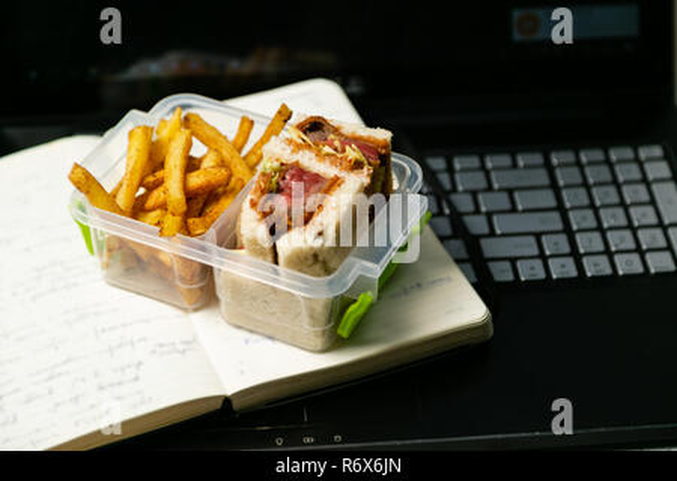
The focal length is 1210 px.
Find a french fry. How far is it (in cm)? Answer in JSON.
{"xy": [190, 187], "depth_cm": 64.6}
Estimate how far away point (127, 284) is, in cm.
67.4
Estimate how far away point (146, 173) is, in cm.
66.3
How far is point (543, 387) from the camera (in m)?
0.646
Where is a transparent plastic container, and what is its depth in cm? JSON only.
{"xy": [221, 254], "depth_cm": 62.6}
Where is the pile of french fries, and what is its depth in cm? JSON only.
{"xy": [178, 184], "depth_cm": 63.9}
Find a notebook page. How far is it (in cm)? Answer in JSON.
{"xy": [375, 335], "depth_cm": 64.8}
